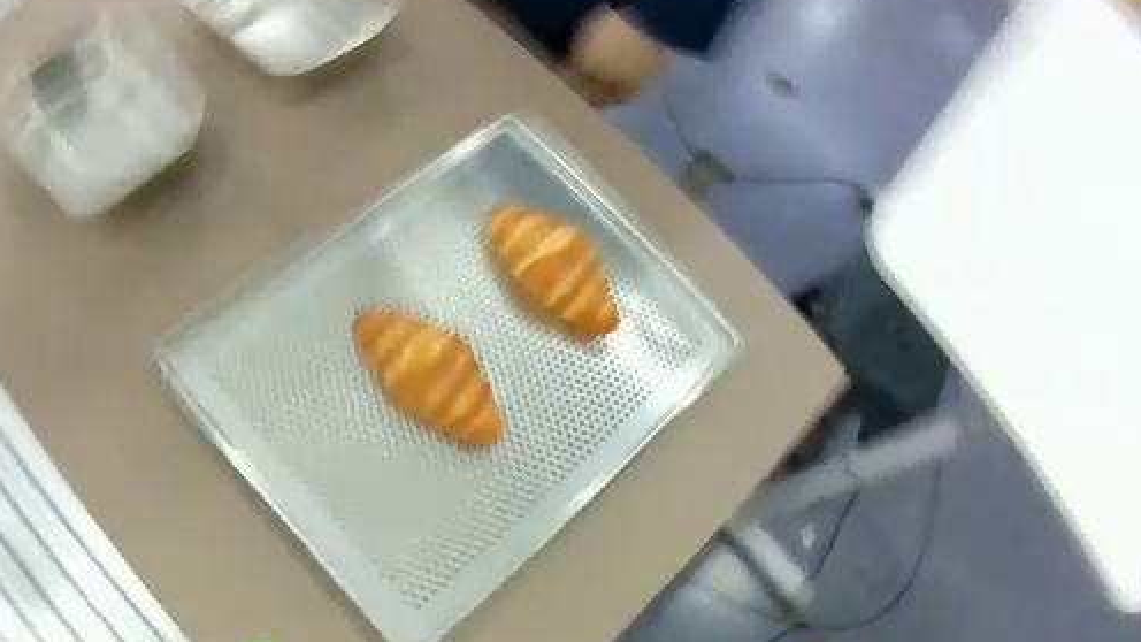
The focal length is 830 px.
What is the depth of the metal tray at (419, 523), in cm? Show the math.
Physical span: about 30.4 cm
Opposite edges: (337, 232), (579, 507)
Apparent span = sqrt((579 - 337)^2 + (507 - 232)^2) = 366 px
Depth = focal length * physical span / apparent span = 830 * 30.4 / 366 = 68.9 cm
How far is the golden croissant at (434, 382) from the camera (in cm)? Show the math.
Physical span: about 11.5 cm
Opposite edges: (395, 313), (468, 443)
Apparent span = sqrt((468 - 395)^2 + (443 - 313)^2) = 149 px
Depth = focal length * physical span / apparent span = 830 * 11.5 / 149 = 64.1 cm
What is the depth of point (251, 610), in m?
0.579
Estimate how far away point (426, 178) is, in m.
0.712
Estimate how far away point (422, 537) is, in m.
0.628
